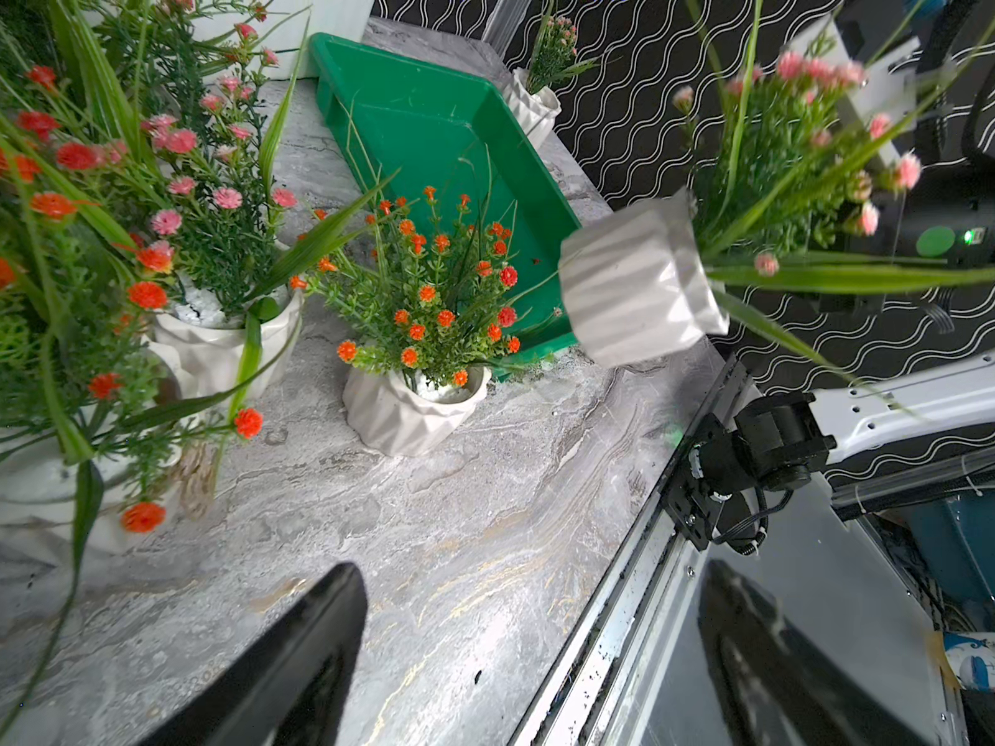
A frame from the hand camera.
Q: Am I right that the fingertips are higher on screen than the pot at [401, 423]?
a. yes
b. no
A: b
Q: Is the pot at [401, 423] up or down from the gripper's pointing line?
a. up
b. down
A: b
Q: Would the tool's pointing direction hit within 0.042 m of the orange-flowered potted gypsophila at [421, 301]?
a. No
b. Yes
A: a
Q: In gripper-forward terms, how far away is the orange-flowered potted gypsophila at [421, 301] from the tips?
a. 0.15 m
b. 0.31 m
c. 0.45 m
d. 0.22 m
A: a
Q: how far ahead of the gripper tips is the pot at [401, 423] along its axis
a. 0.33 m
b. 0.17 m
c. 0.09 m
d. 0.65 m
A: b
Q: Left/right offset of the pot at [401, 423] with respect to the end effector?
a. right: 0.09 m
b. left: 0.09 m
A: b
